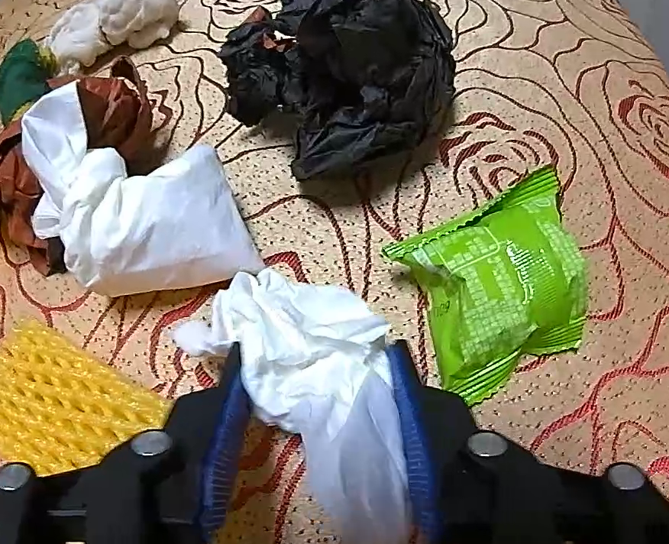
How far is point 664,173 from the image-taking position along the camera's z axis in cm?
16.0

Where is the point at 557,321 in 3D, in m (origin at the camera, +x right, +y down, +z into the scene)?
(0.061, 0.014, 0.119)

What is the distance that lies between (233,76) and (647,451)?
7.31 inches

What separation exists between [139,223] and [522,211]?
0.357 ft

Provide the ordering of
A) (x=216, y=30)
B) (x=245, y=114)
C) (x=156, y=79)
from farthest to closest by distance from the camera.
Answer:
(x=216, y=30) → (x=156, y=79) → (x=245, y=114)

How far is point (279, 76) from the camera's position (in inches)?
5.95

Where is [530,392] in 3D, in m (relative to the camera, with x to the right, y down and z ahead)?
(0.055, 0.035, 0.123)

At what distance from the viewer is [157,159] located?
18.7 cm

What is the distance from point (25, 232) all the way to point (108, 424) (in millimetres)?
87

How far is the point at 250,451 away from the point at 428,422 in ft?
0.18

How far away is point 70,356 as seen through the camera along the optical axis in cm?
12.0

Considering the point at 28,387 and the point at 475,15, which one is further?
the point at 475,15

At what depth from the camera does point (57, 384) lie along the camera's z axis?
4.50 inches

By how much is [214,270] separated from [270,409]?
2.05 inches

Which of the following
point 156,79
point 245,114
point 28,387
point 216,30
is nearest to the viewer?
point 28,387

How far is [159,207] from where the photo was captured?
12.5cm

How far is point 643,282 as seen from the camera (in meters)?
0.14

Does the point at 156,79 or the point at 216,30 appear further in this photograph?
the point at 216,30

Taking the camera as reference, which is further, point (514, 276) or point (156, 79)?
point (156, 79)

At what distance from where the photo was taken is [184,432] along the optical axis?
0.272 feet

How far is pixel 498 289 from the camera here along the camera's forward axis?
4.58 inches

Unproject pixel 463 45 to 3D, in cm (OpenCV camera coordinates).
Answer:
(6.8, -11.5, 21.6)

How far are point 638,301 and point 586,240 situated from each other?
0.095ft
